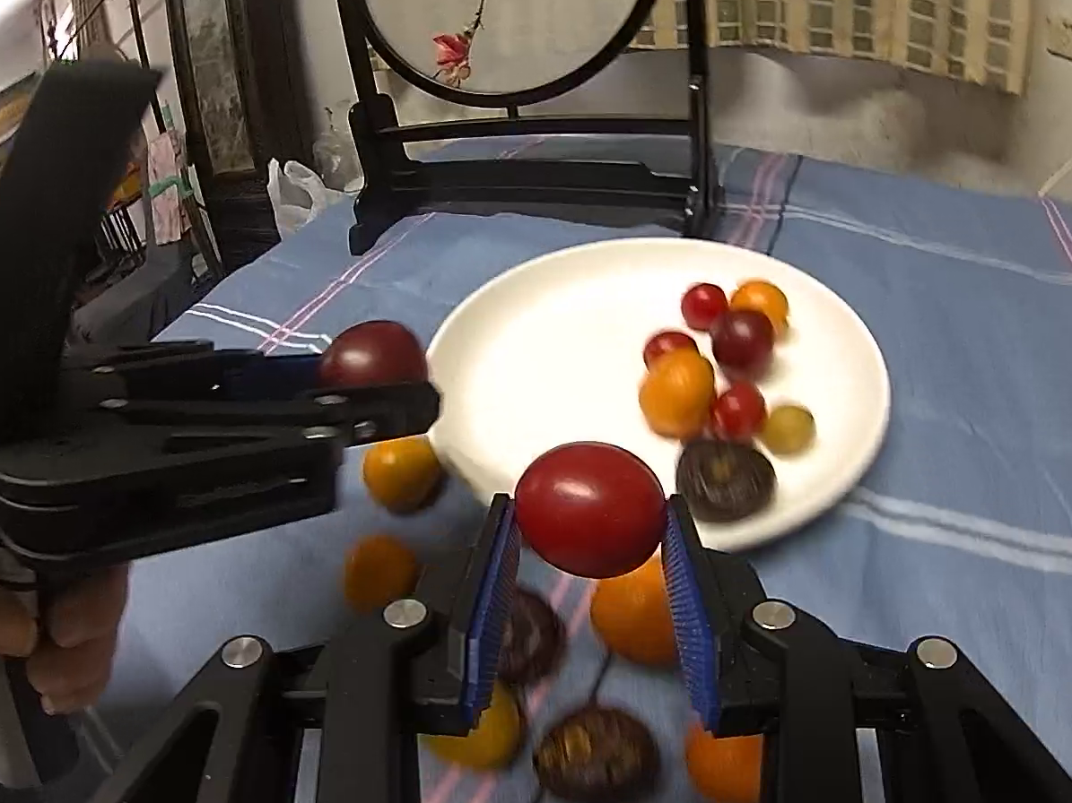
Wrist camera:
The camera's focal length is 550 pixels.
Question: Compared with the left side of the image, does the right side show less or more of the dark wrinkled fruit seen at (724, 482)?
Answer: More.

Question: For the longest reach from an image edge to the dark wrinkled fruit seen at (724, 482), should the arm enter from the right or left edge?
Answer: Left.

